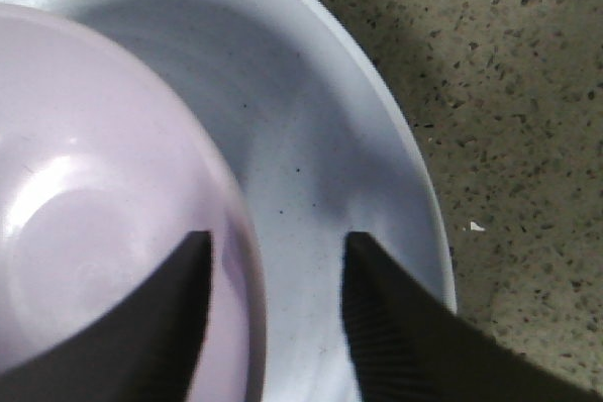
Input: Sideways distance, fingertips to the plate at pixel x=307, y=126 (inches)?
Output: right: 0.3
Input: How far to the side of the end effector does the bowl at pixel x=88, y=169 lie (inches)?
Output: left: 2.3
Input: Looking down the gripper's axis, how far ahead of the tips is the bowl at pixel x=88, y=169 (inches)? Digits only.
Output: 1.5
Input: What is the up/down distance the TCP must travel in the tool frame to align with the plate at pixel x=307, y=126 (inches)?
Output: up: 1.0
